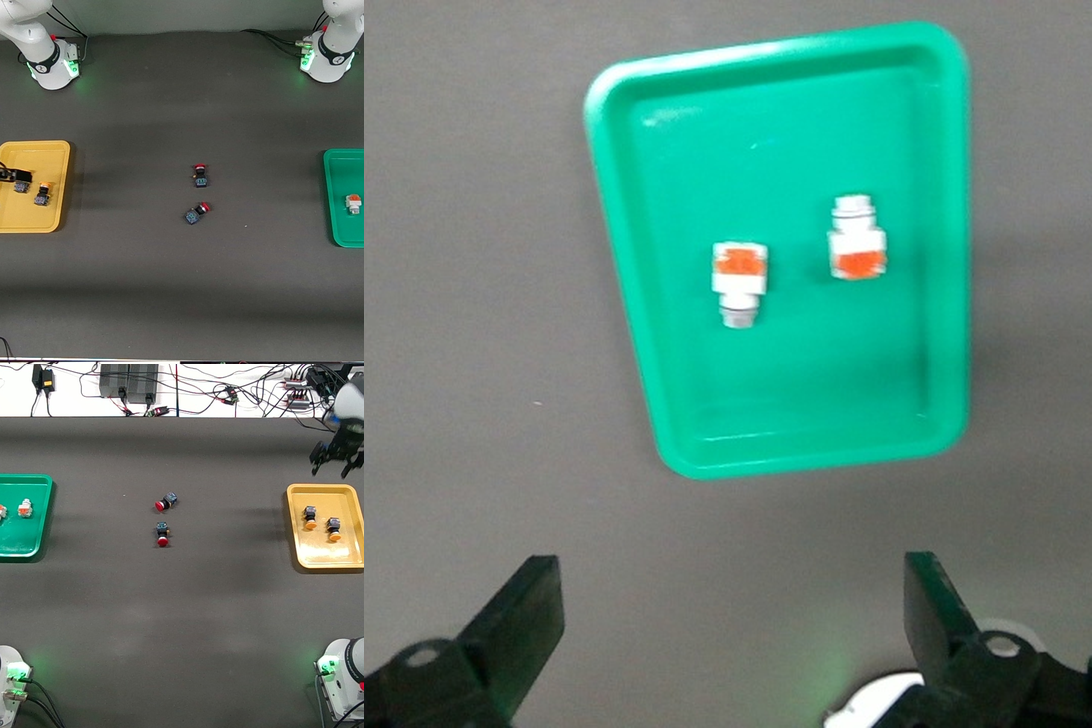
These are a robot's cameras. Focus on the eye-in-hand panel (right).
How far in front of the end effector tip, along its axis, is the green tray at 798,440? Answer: 14.0 in.
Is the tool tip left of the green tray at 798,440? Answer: Yes.
